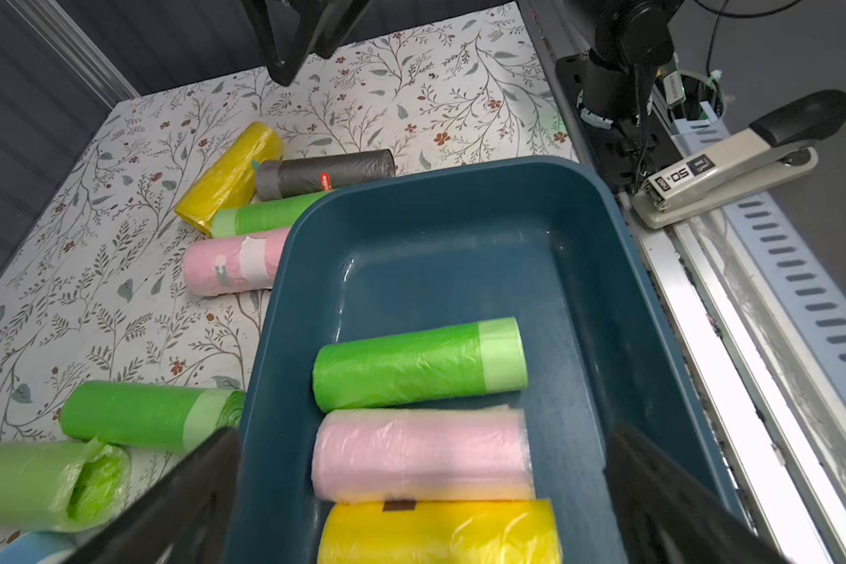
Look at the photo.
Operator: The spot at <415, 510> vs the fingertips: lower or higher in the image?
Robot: Lower.
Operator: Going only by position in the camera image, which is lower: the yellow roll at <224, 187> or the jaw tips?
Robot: The jaw tips.
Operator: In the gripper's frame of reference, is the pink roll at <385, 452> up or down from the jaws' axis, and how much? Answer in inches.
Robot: 4.5 in down.
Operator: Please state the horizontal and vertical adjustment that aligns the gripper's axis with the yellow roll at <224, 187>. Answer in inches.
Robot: 8.3 in to the left; 2.0 in down.
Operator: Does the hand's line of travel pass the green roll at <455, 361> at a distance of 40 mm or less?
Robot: No.
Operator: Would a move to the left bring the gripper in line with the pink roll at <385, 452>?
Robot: Yes.
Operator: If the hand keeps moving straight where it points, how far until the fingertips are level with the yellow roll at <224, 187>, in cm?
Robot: 31.4 cm.
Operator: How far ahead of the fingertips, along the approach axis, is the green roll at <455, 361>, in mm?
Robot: 117 mm.
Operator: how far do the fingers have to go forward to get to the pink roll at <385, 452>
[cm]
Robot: 7.4 cm.
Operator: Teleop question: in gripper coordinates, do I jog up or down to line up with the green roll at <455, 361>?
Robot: Down.
